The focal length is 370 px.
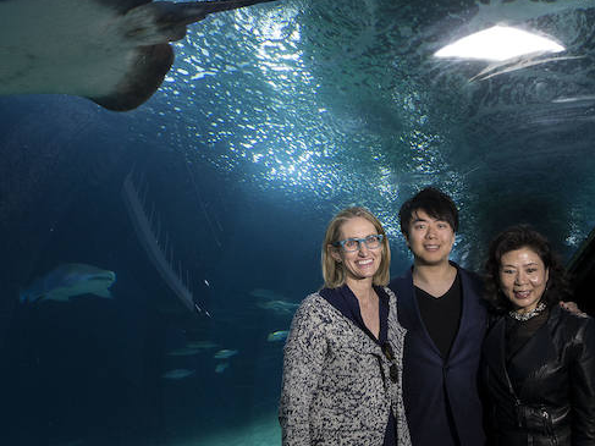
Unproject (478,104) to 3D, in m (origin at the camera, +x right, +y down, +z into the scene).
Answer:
(3.65, -2.35, 6.74)

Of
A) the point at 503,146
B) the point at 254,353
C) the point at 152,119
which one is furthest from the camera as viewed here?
the point at 254,353

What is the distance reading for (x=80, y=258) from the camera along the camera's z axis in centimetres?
1569

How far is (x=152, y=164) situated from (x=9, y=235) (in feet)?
14.0

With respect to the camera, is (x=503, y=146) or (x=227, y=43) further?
(x=503, y=146)

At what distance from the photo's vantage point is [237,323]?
1991cm

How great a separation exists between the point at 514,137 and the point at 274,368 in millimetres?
17411

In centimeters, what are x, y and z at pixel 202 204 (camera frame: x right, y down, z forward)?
(-366, -77, 1614)

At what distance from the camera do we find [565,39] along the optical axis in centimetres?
497

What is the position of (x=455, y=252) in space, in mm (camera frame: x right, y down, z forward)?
(9024, 1636, 19273)

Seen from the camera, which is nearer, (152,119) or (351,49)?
(351,49)

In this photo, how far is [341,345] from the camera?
59.3 inches

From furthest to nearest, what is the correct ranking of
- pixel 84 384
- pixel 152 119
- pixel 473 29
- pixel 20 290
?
pixel 84 384
pixel 20 290
pixel 152 119
pixel 473 29

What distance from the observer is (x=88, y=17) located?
3.17 meters

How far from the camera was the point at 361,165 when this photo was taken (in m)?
9.93

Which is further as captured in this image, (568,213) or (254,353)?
(254,353)

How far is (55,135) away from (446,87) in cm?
1050

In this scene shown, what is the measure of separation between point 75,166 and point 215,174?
403 centimetres

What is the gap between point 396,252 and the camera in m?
26.7

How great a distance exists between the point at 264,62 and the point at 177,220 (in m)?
11.5

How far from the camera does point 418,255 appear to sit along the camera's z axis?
6.34 feet

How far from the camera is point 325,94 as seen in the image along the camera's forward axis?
703 centimetres

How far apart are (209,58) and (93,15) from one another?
396 centimetres
